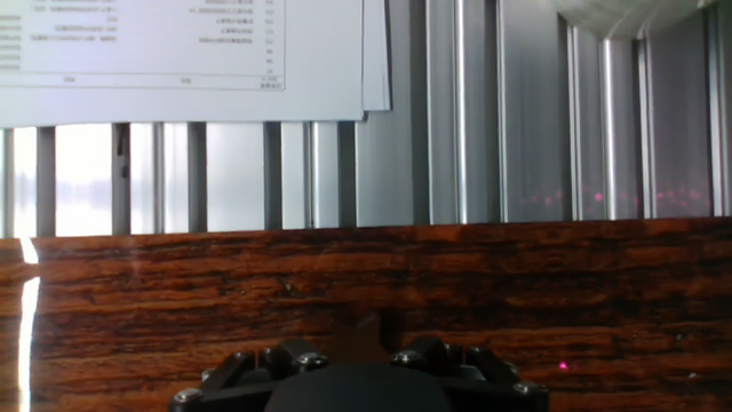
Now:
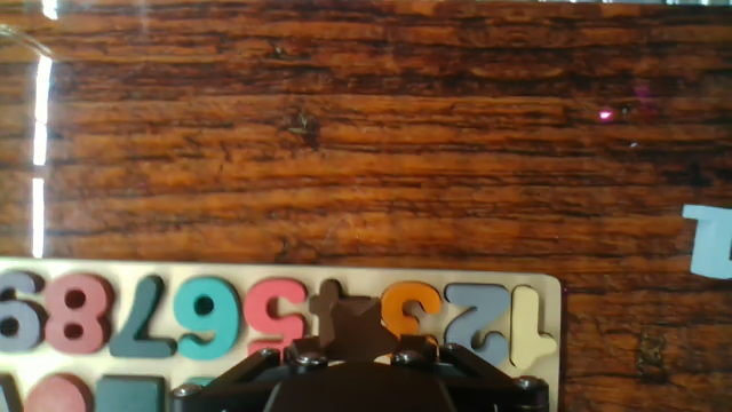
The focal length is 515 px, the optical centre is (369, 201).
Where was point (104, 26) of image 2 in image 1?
[90, 272]
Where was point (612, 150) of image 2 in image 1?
[668, 382]
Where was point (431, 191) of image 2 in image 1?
out of view
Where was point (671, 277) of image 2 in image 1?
out of view
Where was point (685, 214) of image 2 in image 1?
out of view
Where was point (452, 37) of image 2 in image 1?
[481, 264]
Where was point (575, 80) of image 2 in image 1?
[622, 306]
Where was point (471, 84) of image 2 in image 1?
[506, 315]
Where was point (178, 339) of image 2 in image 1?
out of view
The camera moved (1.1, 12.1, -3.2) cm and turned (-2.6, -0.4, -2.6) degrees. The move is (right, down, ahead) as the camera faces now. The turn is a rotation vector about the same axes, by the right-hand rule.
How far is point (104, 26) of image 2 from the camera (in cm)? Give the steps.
Match in image 1: (90, 272)
Lens distortion: small
With the camera's turn undone = (90, 272) rotated by (2.6, 0.4, 2.6) degrees = (94, 236)
Parallax in y = 236 - 26 = 210 px
Pixels from centre = 236 - 201 = 35 px
Depth = (focal length × move down - pixels from centre × move ahead) / parallax = (515 × 12.1 - 35 × (-3.2)) / 210 = (6231.5 - (-112)) / 210 = 6343.5 / 210 = 30.2 cm
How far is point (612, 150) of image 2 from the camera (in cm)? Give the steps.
Match in image 1: (668, 382)
Lens distortion: small
With the camera's turn undone = (668, 382) rotated by (2.6, 0.4, 2.6) degrees = (660, 370)
Parallax in y = 370 - 150 = 220 px
Pixels from centre = 370 - 201 = 169 px
Depth = (focal length × move down - pixels from centre × move ahead) / parallax = (515 × 12.1 - 169 × (-3.2)) / 220 = (6231.5 - (-540.8)) / 220 = 6772.3 / 220 = 30.8 cm
